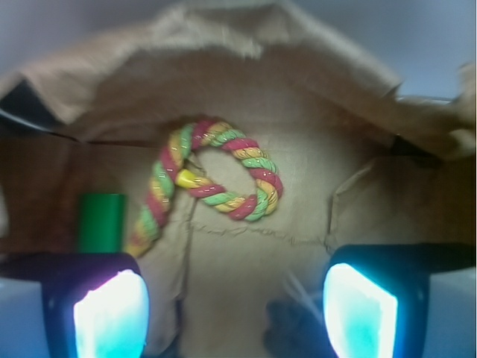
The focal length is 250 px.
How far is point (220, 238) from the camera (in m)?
0.178
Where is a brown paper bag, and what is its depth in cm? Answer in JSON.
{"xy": [246, 89], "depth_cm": 15.2}
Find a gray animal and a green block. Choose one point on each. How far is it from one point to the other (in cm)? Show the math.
Gray animal: pixel (294, 328), depth ≈ 16.9 cm
Green block: pixel (101, 222), depth ≈ 17.8 cm
Offset in the image plane ≈ 15.9 cm
Depth offset = 17.8 - 16.9 = 0.9 cm
Distance = √(offset in the image plane² + depth offset²) = √(15.9² + 0.9²) = 15.9 cm
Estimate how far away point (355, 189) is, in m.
0.174
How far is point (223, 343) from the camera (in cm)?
17.1
